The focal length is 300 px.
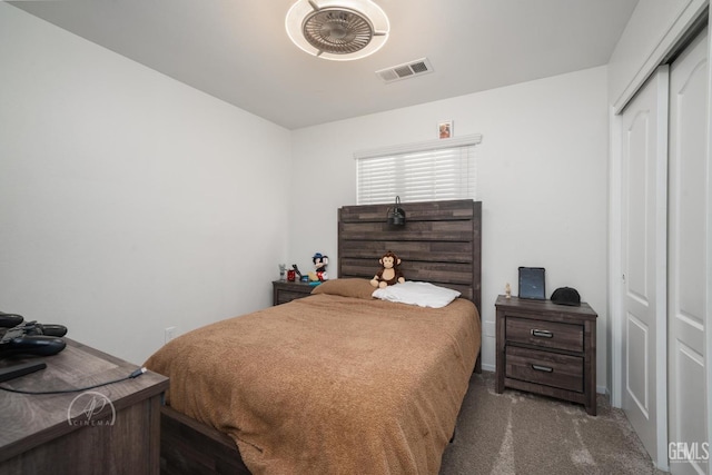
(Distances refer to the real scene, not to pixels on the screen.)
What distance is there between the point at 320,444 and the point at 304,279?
265 centimetres

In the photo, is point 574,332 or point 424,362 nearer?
point 424,362

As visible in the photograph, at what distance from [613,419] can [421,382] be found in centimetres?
176

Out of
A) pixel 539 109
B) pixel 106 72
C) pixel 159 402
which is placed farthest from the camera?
pixel 539 109

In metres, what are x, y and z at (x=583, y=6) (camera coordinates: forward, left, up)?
(1.79, -1.37, 1.39)

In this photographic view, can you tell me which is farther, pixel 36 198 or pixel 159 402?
pixel 36 198

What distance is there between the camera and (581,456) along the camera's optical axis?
65.8 inches

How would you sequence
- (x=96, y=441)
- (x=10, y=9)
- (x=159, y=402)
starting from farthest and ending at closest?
1. (x=10, y=9)
2. (x=159, y=402)
3. (x=96, y=441)

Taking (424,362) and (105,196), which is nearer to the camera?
(424,362)

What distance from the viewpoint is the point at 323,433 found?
1.07 m

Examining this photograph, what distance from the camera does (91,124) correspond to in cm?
215

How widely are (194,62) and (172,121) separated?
554 millimetres

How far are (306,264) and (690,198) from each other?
3.30m

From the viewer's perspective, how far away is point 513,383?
2312 millimetres

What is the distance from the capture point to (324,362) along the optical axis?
4.51ft

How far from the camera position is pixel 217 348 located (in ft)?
5.07

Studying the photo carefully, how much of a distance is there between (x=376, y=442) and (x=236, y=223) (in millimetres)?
2746

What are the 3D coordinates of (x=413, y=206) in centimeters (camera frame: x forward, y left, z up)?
(304, -58, 32)

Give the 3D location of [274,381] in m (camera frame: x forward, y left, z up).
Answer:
(1.26, 0.35, -0.61)

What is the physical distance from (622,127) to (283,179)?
3.35m

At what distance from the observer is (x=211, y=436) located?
133cm

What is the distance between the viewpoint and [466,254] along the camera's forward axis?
2.78 m

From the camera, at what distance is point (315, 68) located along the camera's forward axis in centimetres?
246
